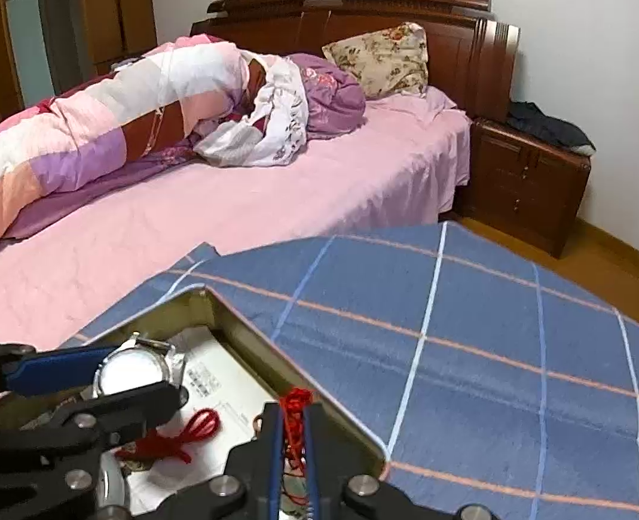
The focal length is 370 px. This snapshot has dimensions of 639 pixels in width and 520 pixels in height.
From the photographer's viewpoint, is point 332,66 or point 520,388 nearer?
point 520,388

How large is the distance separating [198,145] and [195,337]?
772 mm

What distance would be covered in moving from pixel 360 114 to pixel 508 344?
41.12 inches

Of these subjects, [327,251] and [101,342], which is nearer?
[101,342]

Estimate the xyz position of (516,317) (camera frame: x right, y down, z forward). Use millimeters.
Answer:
(148, 37, 245)

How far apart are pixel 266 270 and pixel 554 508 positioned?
0.256 meters

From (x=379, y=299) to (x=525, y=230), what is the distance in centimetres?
146.2

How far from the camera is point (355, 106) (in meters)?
1.092

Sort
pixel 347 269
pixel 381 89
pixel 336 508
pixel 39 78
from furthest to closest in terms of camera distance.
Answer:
pixel 39 78
pixel 381 89
pixel 347 269
pixel 336 508

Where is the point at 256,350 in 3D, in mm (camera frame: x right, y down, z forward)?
(-33, 47, 188)

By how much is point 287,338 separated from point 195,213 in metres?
0.507

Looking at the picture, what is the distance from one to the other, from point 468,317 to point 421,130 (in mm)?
1094

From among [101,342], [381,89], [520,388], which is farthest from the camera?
[381,89]

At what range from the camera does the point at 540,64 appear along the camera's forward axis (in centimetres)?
134.0

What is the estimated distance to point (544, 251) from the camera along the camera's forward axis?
140.7 centimetres

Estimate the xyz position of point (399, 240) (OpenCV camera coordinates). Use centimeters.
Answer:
(6.9, -1.8, 31.2)

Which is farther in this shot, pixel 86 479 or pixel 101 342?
pixel 101 342

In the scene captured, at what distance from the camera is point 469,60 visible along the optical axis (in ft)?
4.430

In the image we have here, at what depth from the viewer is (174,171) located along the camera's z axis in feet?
2.785

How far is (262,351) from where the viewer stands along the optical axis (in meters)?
0.184

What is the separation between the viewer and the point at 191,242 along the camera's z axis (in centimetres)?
58.7

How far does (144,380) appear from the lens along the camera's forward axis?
13.2cm

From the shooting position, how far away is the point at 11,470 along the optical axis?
5.8 centimetres
